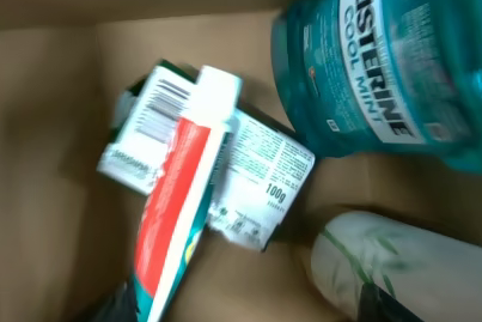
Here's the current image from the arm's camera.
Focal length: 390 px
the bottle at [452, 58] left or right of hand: Right
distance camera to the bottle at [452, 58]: 9.4 centimeters
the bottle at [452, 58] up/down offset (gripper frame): 5.4 centimeters up
